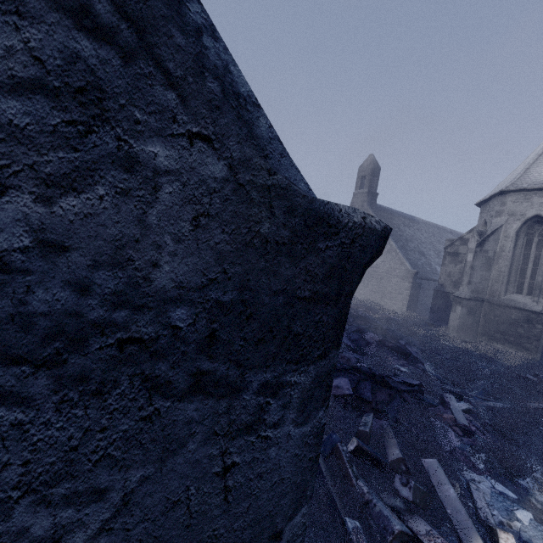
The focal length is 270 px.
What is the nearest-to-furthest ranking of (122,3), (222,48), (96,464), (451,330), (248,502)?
(122,3) < (96,464) < (222,48) < (248,502) < (451,330)

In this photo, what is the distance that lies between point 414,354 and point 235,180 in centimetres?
1019

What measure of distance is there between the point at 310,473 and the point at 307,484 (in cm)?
6

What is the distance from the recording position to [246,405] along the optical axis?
44.6 inches

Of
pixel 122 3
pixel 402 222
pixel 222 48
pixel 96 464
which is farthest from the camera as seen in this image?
pixel 402 222

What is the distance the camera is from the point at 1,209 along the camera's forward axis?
28.3 inches

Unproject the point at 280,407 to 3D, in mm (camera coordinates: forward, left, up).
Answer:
(1213, -40, -608)

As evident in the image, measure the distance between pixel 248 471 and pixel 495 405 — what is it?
318 inches

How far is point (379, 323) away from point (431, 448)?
878cm

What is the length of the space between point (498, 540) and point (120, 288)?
474 centimetres

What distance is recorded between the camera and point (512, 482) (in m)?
4.30

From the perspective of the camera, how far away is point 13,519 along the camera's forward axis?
0.83 m

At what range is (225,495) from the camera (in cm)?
115

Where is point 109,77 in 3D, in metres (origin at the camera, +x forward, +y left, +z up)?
(0.78, 0.46, 0.55)

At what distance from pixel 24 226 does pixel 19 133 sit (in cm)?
24

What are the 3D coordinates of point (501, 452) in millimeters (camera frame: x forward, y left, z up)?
(4688, -3962, -3127)

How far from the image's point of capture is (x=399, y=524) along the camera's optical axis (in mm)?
2725

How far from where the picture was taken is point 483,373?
8.75 metres

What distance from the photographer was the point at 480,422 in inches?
229

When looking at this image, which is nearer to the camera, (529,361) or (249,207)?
(249,207)

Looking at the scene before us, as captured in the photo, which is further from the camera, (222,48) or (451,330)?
(451,330)

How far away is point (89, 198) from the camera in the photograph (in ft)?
2.62

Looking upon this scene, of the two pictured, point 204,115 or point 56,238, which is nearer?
point 56,238
